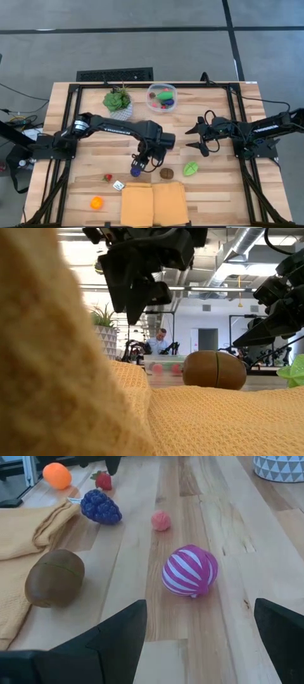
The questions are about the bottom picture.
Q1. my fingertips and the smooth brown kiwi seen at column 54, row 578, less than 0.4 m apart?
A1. Yes.

